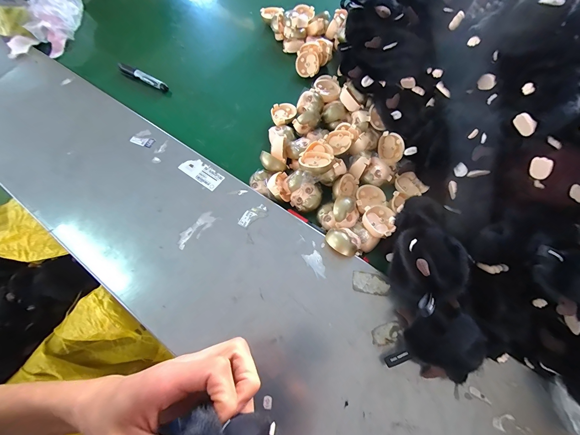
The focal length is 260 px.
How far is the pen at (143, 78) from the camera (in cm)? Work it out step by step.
Opposite edges: (118, 65), (168, 89)
Actual span across the view ≈ 11.8 cm
Apparent span = √((168 - 118)² + (89 - 65)²) = 55 px
Distance from the camera = focal length × actual span / apparent span = 260 × 11.8 / 55 = 55.8 cm
